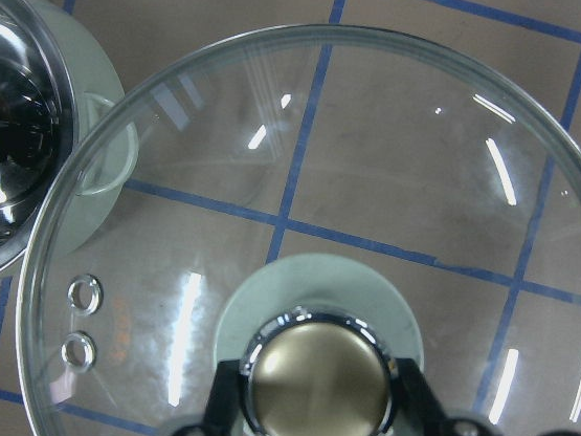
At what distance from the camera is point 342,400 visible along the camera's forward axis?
13.6 centimetres

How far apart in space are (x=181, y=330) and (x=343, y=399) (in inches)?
6.35

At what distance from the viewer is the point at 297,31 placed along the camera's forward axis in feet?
0.624

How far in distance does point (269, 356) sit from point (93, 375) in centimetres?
12.5

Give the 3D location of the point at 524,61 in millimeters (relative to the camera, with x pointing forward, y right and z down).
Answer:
(450, 219, -146)

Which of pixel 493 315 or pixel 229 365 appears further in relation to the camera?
pixel 493 315

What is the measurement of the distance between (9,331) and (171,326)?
0.292 metres

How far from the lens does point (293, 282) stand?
6.30 inches

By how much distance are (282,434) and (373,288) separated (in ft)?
0.174

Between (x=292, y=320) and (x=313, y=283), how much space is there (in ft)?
0.074

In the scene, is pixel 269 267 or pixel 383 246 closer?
pixel 269 267

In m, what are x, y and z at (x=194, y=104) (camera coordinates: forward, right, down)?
(0.215, -0.043, -0.051)

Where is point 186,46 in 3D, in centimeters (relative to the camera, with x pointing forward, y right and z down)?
(44.5, -9.6, -15.9)

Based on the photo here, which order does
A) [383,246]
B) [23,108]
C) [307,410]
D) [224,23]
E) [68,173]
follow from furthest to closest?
1. [383,246]
2. [224,23]
3. [23,108]
4. [68,173]
5. [307,410]

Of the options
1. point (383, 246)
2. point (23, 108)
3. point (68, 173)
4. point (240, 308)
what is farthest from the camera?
point (383, 246)

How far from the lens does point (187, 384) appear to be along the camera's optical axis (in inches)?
10.53

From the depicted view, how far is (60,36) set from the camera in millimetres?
325

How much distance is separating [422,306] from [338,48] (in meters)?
0.330

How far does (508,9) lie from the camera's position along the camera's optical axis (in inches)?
17.52

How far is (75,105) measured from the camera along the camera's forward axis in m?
0.323

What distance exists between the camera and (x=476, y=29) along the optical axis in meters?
0.447

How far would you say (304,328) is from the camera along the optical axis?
0.138 m

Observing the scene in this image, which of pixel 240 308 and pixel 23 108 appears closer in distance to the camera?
pixel 240 308
